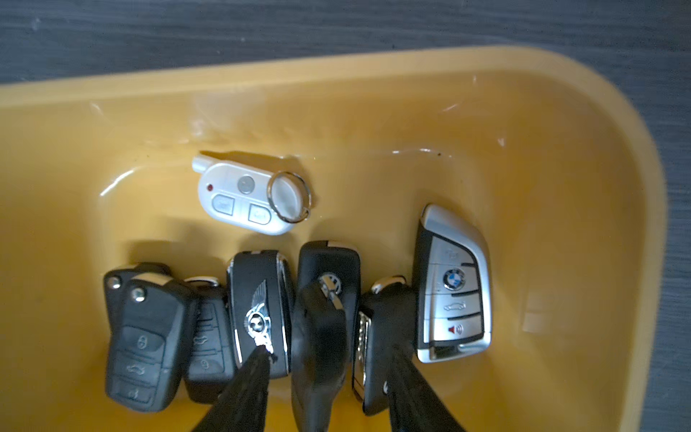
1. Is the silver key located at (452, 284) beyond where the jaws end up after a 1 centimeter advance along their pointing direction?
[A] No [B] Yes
[B] Yes
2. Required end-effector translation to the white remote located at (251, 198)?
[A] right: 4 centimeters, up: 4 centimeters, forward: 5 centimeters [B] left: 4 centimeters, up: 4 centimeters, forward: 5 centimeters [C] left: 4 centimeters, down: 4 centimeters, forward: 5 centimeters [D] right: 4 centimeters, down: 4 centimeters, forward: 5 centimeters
[B] left: 4 centimeters, up: 4 centimeters, forward: 5 centimeters
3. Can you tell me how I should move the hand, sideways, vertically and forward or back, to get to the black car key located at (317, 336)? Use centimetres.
Left: 1 centimeter, up: 1 centimeter, back: 0 centimeters.
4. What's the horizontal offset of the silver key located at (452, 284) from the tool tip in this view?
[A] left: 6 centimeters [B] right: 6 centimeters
[B] right: 6 centimeters
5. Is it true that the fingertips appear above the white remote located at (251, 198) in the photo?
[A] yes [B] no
[B] no
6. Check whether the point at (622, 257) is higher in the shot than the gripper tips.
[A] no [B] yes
[B] yes
